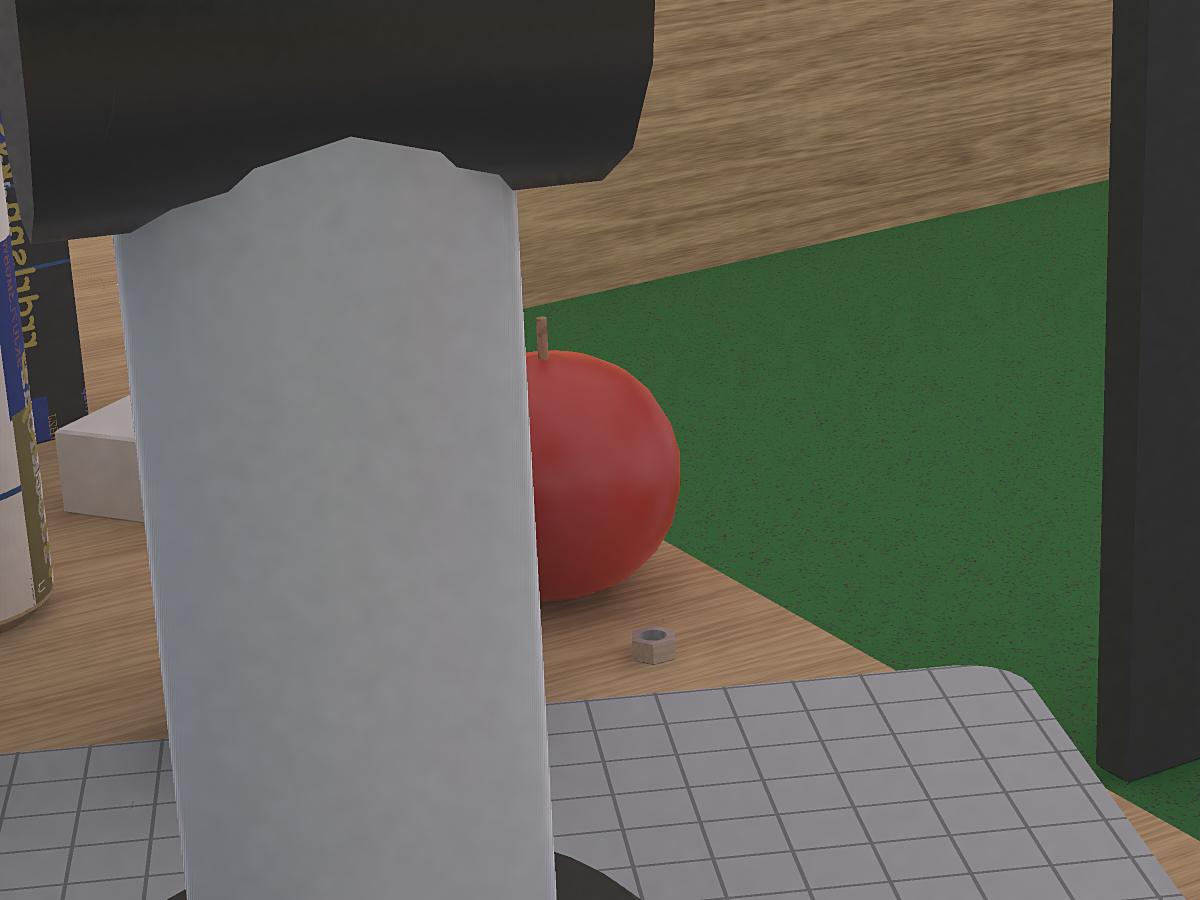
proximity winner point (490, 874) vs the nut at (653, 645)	Point (490, 874).
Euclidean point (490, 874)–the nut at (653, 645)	21.4 centimeters.
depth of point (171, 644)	32.6 centimeters.
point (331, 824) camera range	32.1 centimeters.
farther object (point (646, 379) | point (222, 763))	Point (646, 379).
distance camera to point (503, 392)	31.8 centimeters.
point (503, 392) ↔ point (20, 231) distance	41.7 centimeters.
